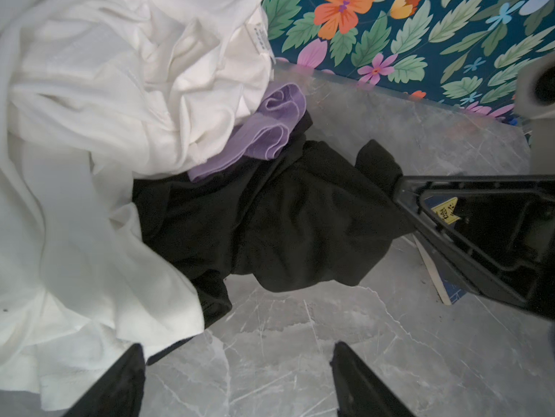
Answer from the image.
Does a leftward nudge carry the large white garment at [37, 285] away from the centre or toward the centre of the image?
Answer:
away from the centre
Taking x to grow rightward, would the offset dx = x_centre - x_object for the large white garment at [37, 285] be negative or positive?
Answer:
positive
